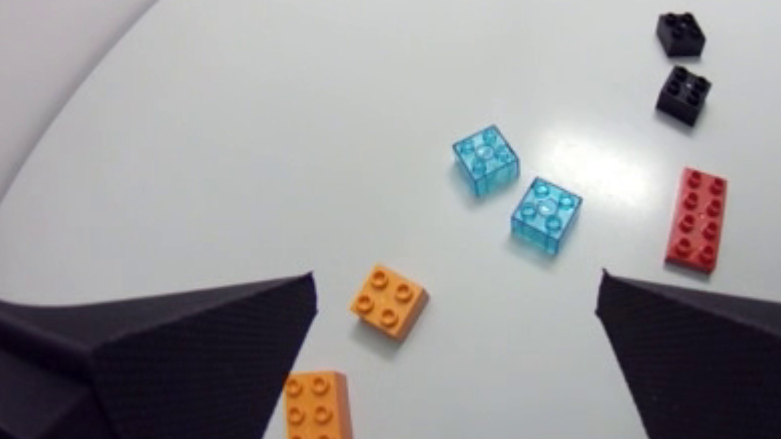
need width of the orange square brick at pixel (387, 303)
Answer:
Roughly 3.4 cm
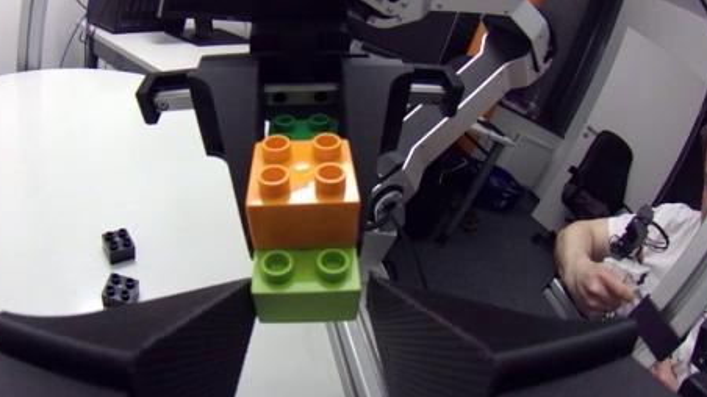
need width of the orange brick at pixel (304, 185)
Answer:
Roughly 3.1 cm
